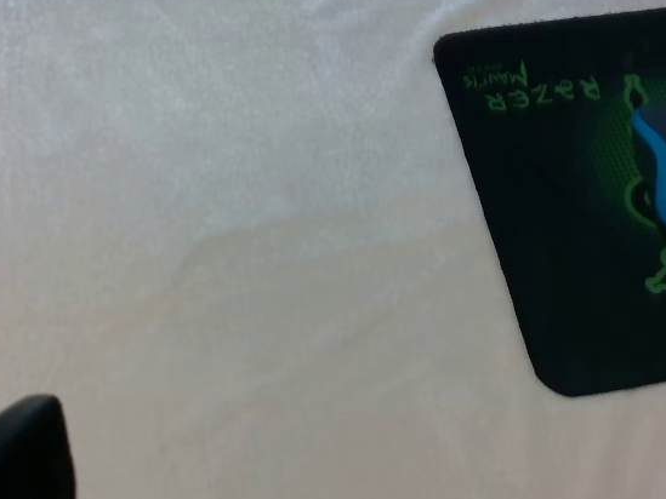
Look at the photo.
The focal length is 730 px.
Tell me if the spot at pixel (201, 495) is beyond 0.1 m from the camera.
Yes
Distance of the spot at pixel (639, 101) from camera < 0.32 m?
No
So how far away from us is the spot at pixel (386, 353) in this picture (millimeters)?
366 mm
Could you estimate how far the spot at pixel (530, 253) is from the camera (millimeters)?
396 mm
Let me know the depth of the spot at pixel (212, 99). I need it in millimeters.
449 mm
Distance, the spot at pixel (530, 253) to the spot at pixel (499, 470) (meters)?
0.119 m
